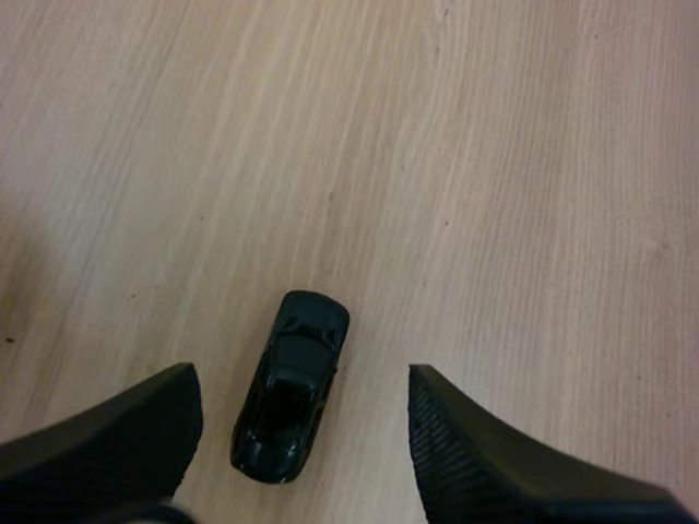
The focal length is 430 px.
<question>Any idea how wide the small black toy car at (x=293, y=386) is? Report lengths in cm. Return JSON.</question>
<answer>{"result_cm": 2.7}</answer>
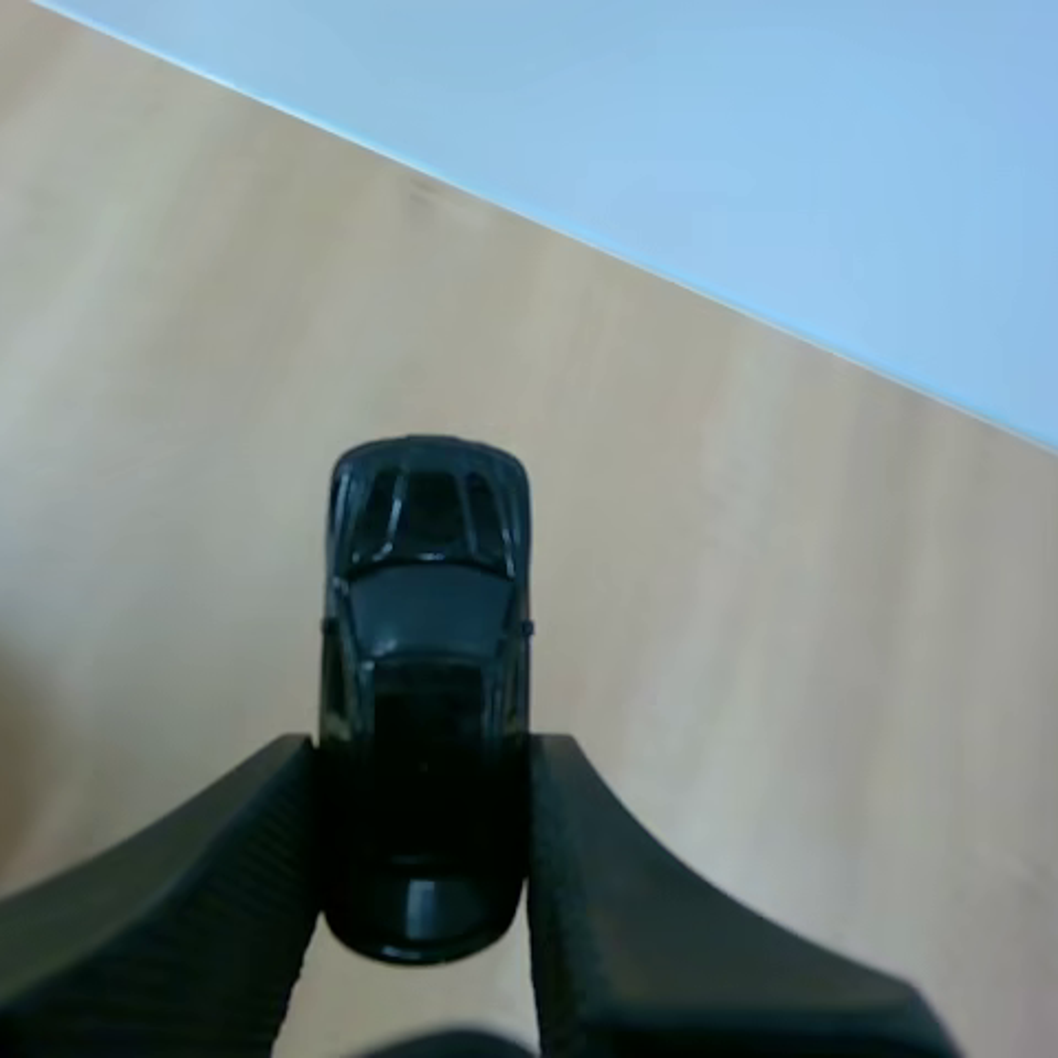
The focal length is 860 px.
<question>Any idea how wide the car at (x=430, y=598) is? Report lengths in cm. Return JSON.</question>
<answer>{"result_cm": 2.6}</answer>
